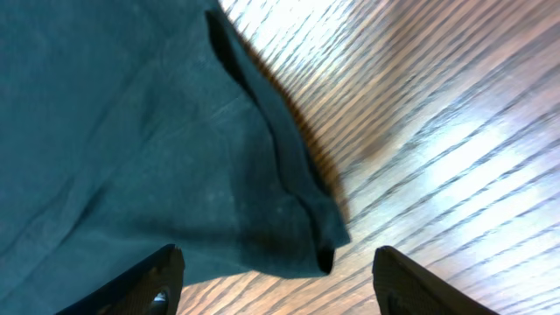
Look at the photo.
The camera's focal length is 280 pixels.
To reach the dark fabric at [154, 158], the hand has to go left.
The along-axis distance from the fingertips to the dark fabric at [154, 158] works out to 5.9 cm.
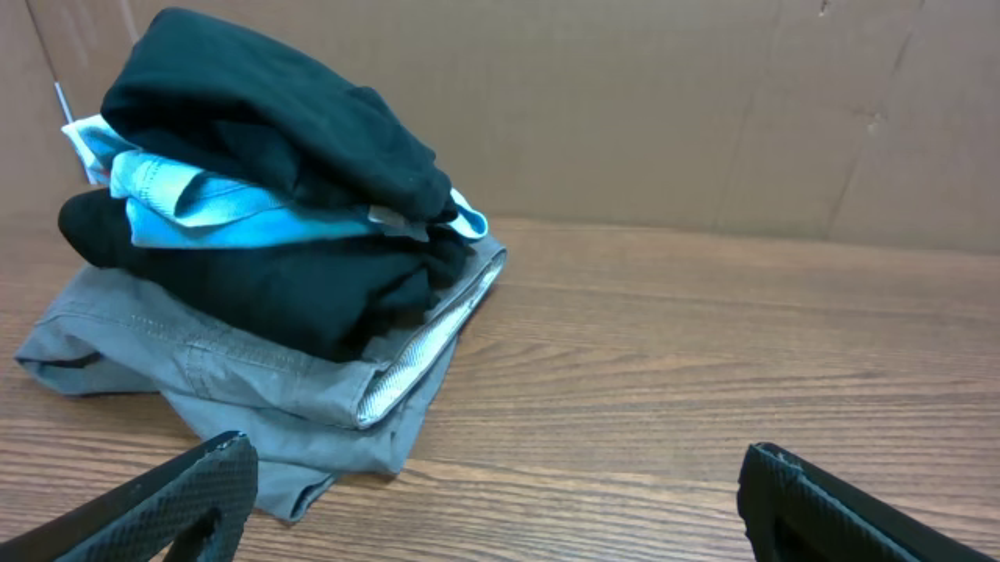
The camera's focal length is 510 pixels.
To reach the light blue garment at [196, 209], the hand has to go left.
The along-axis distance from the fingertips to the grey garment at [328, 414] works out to 14.0 cm.
